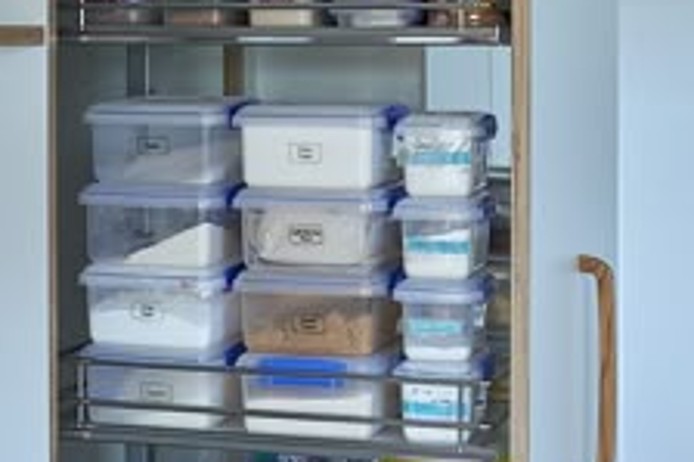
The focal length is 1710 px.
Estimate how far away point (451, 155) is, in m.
1.791
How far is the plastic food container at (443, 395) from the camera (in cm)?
174.6
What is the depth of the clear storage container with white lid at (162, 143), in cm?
186.2
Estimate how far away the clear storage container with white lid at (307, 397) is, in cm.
177.8
